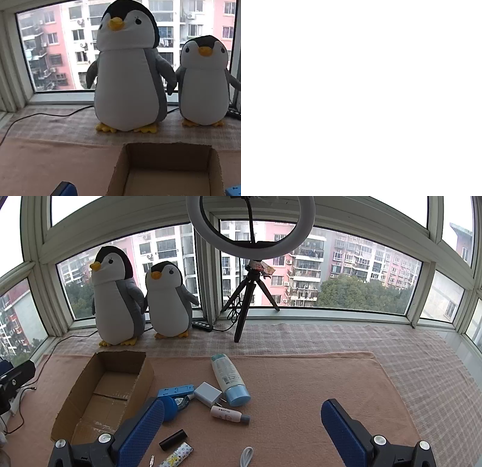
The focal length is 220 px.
**Question:** Compute the depth of the spot at (146,0) in camera coordinates. Tell me briefly.
**Answer:** I'd estimate 49.9 centimetres.

**Question:** Of the spot at (132,65) and the spot at (20,131), which lies nearer to the camera? Tell me briefly.
**Answer:** Looks like the spot at (132,65).

**Question:** distance from camera to the spot at (74,118)? Tell me briefly.
**Answer:** It's roughly 59.6 centimetres from the lens.

